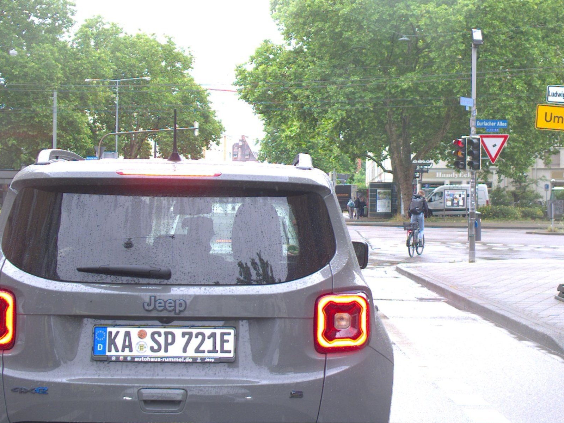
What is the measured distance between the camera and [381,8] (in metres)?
70.7

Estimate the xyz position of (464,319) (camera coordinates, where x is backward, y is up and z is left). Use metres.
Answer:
(-15.88, -1.41, -2.41)

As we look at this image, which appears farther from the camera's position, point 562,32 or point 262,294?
point 562,32

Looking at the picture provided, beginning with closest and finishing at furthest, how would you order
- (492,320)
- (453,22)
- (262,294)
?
(262,294) < (492,320) < (453,22)

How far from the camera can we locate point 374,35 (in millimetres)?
72029

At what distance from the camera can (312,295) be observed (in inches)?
176

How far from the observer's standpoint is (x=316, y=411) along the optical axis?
4.38m

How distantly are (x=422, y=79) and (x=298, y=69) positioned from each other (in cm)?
929

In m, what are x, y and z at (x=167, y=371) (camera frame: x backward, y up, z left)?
(-4.35, -0.57, 0.41)

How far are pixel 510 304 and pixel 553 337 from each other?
373 cm

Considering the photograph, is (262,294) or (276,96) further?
(276,96)

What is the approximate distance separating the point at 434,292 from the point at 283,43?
58523 millimetres

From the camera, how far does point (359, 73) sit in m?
72.0

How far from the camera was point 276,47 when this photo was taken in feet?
255

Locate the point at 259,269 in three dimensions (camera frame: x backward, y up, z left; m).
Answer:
(-4.49, -0.22, 0.08)

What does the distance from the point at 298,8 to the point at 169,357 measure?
69343 mm

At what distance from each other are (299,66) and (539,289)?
5786 cm

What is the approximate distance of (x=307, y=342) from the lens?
14.6 feet

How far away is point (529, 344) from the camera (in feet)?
42.9

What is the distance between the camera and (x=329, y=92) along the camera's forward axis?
71.7 m

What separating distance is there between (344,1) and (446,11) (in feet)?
22.3

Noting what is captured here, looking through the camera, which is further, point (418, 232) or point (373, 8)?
point (373, 8)

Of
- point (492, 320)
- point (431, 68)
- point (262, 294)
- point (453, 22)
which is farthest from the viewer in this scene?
point (431, 68)
